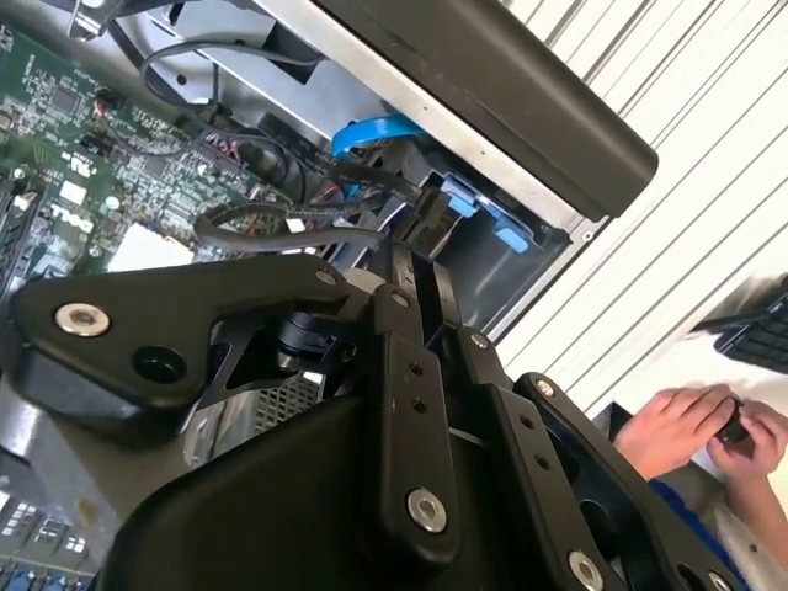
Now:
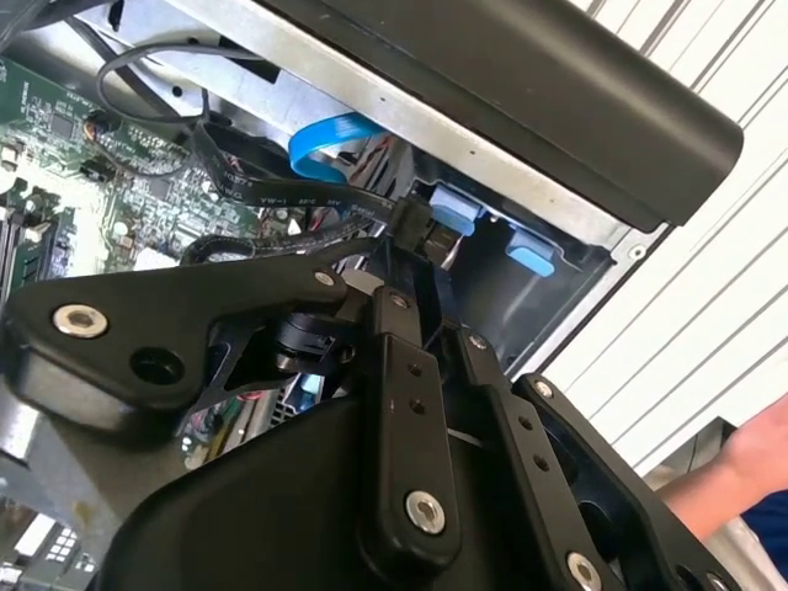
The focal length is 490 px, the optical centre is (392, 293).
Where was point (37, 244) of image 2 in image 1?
[23, 212]
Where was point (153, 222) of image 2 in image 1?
[144, 199]
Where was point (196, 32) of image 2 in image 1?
[244, 35]
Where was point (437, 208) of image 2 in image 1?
[447, 194]
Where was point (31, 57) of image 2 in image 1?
[39, 31]
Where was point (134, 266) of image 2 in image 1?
[121, 243]
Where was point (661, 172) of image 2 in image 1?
[607, 179]
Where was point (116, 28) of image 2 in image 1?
[173, 23]
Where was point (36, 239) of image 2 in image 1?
[24, 207]
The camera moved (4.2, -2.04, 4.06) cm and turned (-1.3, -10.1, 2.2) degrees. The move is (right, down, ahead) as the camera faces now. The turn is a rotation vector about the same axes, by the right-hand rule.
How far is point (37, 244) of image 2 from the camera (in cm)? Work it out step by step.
Match in image 1: (23, 212)
Lens distortion: small
Corrected for the turn = (23, 212) rotated by (1.3, 10.1, -2.2) degrees = (140, 221)
Parallax in x = 140 − 37 = 103 px
Pixels from centre = 140 − 392 = -252 px
Depth = (focal length × move right − pixels from centre × move ahead) ÷ parallax = (490 × 4.2 − (-252) × 4.06) ÷ 103 = (2058 − (-1023.12)) ÷ 103 = 3081.12 ÷ 103 = 29.9 cm
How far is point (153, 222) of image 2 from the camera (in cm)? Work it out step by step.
Match in image 1: (144, 199)
Lens distortion: small
Corrected for the turn = (144, 199) rotated by (1.3, 10.1, -2.2) degrees = (240, 202)
Parallax in x = 240 − 153 = 87 px
Pixels from centre = 240 − 392 = -152 px
Depth = (focal length × move right − pixels from centre × move ahead) ÷ parallax = (490 × 4.2 − (-152) × 4.06) ÷ 87 = (2058 − (-617.12)) ÷ 87 = 2675.12 ÷ 87 = 30.7 cm
